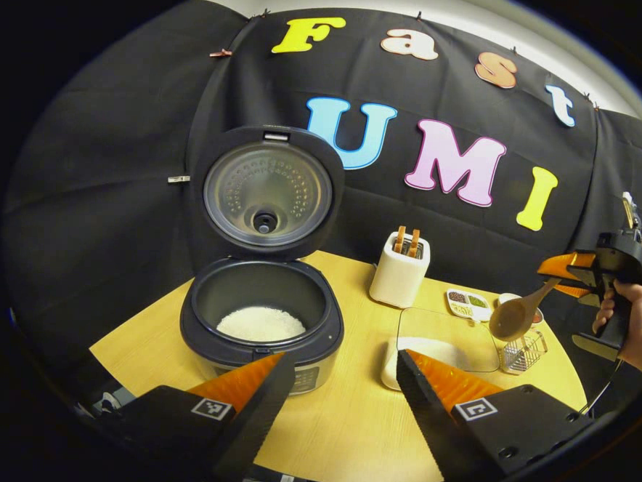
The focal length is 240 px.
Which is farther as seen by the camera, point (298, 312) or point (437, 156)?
point (437, 156)

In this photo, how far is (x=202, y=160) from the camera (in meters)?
0.28

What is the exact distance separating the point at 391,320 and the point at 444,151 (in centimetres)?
67.2

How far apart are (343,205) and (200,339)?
735 millimetres

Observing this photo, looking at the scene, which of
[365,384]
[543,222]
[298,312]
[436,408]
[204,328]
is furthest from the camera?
[543,222]

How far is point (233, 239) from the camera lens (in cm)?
39.5

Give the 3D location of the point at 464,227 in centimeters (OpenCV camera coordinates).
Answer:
(54.2, -6.5, 76.1)

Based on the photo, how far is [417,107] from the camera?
0.66 metres

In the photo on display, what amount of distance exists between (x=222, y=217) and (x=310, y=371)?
0.984ft

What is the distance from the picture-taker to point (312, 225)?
41.0cm

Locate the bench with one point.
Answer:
(353, 426)

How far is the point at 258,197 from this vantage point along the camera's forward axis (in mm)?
362

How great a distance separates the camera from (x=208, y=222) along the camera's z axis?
13.95 inches

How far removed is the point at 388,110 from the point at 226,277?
2.617 ft

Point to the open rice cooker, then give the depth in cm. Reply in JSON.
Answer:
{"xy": [261, 324], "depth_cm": 38.9}

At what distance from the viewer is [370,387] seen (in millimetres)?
330

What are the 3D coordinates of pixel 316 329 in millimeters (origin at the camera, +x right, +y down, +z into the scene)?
(-8, 125, 271)

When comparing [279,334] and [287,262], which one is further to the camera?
[287,262]

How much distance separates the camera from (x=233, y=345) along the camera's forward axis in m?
0.23
